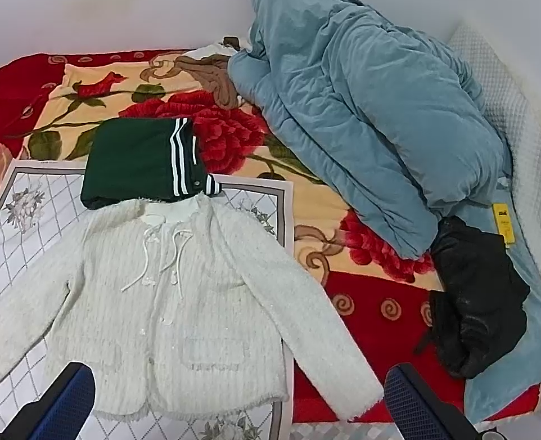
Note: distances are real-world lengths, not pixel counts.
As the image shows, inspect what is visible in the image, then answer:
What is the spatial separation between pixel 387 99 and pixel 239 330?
27.51 inches

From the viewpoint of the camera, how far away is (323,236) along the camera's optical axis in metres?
0.945

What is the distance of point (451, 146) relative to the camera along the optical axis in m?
0.808

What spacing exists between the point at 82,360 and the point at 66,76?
110.6cm

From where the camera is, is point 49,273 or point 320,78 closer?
point 49,273

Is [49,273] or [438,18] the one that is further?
[438,18]

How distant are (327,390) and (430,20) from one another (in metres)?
1.605

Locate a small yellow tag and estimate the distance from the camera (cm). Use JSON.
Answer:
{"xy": [503, 221], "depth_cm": 103.3}

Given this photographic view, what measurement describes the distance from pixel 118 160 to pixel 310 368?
711 millimetres

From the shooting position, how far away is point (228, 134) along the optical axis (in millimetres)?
1087

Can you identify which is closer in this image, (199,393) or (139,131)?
(199,393)

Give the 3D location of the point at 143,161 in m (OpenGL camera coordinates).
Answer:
(-0.333, 0.163, -0.869)

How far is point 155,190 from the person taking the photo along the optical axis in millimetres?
841

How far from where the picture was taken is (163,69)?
4.087 ft

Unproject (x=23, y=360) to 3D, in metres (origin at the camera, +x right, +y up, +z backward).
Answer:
(-0.539, -0.291, -0.568)

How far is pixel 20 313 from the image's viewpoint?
618 mm

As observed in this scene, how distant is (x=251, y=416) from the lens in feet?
2.082

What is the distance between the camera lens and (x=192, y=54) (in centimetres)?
129.4
